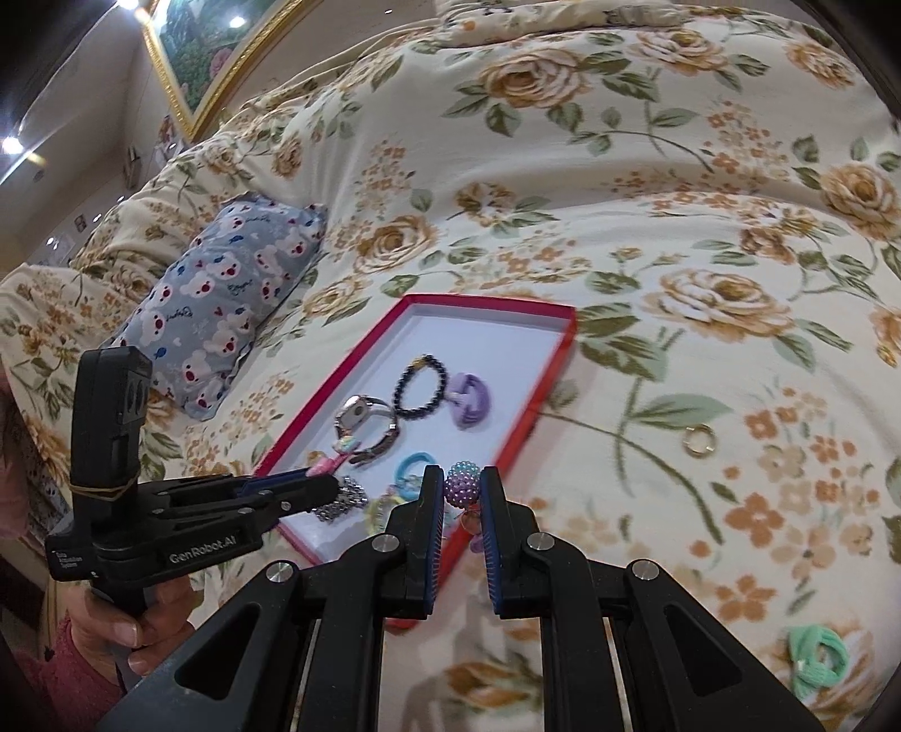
Want the blue bear-print pillow located at (201, 316) farther from the image centre? Push it from which side, right or left?
Options: left | right
right
If a cord tied at the lens exactly reached the purple bow located at (467, 392), would it be too short for the purple beaded ball located at (461, 483)?
Options: no | yes
no
If this scene were split into depth-ordered layers for compositing, would the layer for the purple bow located at (467, 392) sit below the layer for the purple beaded ball located at (461, 483)?
Options: no | yes
yes
If the camera rolled a half turn around its lens axis, which side of the image would the blue bear-print pillow located at (201, 316) be on, left or right?
Options: left | right
right
